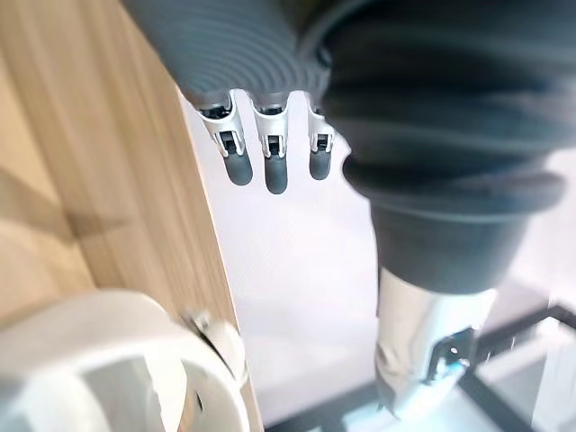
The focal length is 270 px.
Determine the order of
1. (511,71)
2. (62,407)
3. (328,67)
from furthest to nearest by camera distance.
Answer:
(62,407), (328,67), (511,71)

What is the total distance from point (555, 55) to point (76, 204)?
0.155 meters

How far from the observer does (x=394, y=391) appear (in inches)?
3.39

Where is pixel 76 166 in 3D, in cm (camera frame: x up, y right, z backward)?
(2.4, -9.3, -11.4)

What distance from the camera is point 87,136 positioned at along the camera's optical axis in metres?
0.112

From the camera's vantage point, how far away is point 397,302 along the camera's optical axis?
66 mm

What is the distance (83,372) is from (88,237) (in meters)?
0.056

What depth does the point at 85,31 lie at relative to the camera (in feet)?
0.337

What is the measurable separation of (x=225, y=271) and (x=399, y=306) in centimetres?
10.8

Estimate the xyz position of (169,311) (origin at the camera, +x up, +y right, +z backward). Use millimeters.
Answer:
(-48, -68, -145)

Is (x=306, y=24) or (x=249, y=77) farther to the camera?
(x=249, y=77)

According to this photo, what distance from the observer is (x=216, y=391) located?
127 millimetres

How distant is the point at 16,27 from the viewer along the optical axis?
0.095m

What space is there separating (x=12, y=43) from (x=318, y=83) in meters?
0.117

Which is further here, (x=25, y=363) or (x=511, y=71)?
(x=25, y=363)

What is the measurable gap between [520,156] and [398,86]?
0.023m

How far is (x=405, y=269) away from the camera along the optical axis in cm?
6.1

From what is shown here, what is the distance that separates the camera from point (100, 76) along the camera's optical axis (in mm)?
109

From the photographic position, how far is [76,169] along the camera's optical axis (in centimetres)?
11.4

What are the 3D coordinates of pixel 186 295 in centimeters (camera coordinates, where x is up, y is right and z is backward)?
(-3.9, -6.0, -14.7)

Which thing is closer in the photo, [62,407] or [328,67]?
[328,67]

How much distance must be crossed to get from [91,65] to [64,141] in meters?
0.032

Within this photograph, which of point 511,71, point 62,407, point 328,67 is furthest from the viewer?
point 62,407
